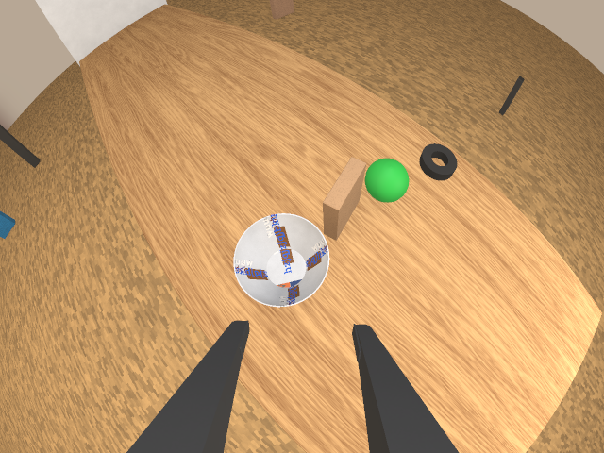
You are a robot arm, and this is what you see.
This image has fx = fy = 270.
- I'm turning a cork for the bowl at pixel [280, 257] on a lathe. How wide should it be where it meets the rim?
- 120 mm
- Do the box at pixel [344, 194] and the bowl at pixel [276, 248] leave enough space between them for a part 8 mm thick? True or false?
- true
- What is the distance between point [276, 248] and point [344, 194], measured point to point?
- 138 mm
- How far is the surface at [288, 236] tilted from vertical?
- 34 degrees
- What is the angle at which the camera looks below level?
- 67 degrees
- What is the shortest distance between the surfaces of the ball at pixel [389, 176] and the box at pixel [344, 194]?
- 11 mm
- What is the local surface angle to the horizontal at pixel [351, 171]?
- 0 degrees
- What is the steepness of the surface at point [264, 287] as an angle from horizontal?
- 56 degrees
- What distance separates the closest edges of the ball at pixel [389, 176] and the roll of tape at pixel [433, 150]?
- 54 mm
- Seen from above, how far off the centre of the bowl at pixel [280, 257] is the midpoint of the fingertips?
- 103 mm
